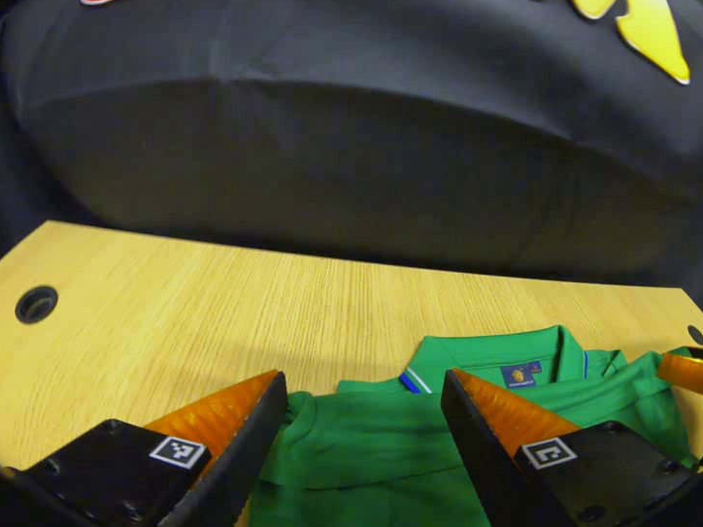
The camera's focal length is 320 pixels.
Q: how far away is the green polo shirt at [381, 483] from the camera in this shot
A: ~12.7 cm
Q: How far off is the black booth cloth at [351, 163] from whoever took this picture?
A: ~24.3 cm
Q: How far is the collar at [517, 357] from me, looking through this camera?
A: ~20.9 cm
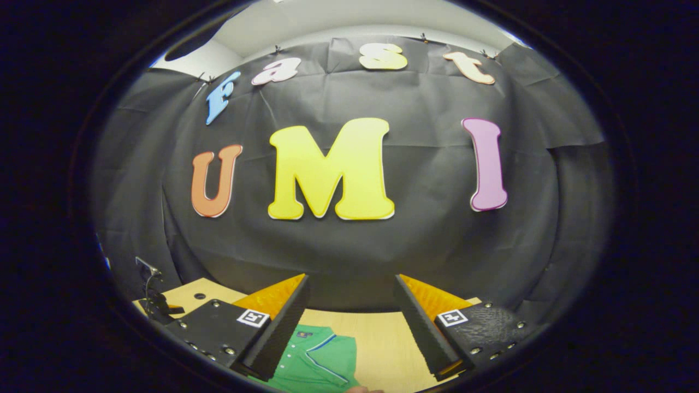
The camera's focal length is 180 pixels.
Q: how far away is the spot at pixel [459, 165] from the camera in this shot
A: ~44.7 cm
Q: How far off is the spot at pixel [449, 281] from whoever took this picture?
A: ~43.8 cm
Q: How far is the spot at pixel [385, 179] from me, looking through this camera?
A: ~47.5 cm
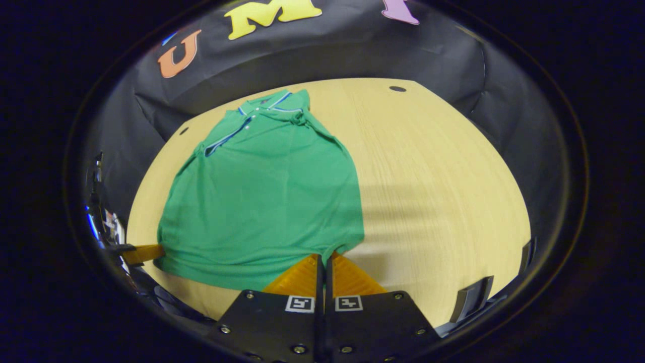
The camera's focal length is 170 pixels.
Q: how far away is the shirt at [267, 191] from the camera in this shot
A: ~22.8 cm
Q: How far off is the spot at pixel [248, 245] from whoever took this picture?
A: ~18.2 cm
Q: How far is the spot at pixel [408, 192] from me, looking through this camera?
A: ~20.2 cm
